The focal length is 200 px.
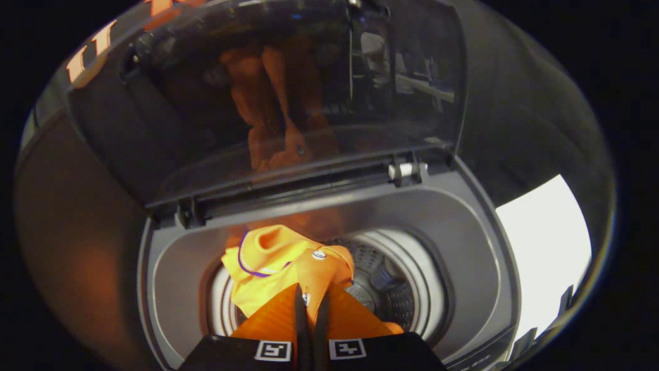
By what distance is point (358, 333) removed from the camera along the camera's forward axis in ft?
0.243

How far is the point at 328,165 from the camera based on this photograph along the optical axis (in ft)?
0.697

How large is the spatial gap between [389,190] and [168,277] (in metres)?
0.273

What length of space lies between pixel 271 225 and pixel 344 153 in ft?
0.377

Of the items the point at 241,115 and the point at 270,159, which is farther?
the point at 270,159

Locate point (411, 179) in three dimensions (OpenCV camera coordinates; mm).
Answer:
(89, -9, 210)

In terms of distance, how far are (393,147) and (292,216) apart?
0.140 metres

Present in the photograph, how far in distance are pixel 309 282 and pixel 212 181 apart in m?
0.157

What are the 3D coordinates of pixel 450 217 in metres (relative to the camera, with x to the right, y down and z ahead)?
(0.135, 0.037, 0.194)

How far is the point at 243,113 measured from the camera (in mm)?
159

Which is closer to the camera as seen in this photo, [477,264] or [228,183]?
[477,264]

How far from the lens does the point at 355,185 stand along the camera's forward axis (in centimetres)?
21.5

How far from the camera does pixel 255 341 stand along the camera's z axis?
5.8cm

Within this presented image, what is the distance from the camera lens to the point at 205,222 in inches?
7.52

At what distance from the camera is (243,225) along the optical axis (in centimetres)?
19.2

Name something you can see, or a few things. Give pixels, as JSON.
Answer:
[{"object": "drum", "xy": [396, 277]}, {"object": "orange garment", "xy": [276, 265]}]

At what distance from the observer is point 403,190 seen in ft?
0.671
